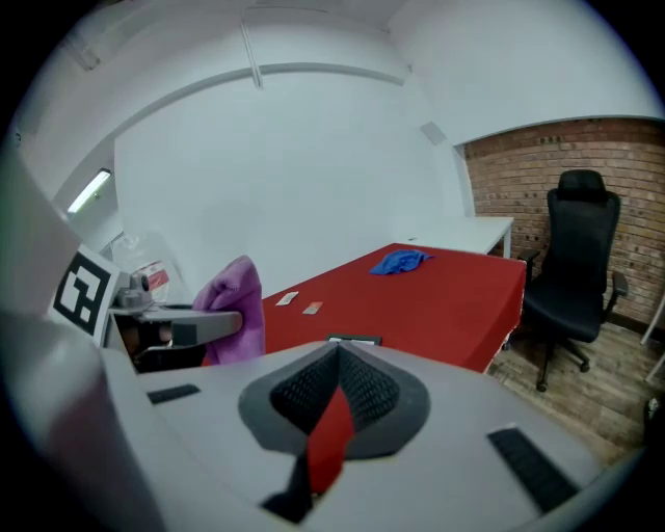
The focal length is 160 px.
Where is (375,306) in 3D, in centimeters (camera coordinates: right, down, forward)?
(13.4, 13.8, 49.9)

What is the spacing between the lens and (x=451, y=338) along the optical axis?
289mm

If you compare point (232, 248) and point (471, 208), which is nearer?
point (232, 248)

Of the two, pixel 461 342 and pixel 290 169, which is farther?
pixel 290 169

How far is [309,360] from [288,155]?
0.973m

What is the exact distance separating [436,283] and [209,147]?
125.3 centimetres

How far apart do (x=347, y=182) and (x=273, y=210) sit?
469 millimetres

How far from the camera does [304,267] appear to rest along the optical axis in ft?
2.925

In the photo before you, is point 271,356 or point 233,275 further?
point 233,275

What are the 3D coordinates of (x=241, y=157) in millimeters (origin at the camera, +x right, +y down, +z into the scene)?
(-497, -569, 667)

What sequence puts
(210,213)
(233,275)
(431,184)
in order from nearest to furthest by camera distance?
(233,275) < (210,213) < (431,184)

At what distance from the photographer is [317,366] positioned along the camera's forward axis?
76mm

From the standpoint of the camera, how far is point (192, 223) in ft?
2.095

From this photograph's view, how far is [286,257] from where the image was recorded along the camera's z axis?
2.774 feet

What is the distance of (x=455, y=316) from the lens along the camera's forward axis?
1.107 feet

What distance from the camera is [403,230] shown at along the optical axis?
3.595 feet

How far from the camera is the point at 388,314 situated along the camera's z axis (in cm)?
44.1

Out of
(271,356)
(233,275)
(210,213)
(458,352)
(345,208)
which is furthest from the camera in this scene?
(345,208)

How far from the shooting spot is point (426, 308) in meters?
0.407

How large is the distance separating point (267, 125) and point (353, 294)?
3.335 ft

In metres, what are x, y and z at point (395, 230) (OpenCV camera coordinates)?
(0.433, -0.245, 1.070)

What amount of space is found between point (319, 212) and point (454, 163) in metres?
1.300

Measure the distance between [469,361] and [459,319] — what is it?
0.124 metres
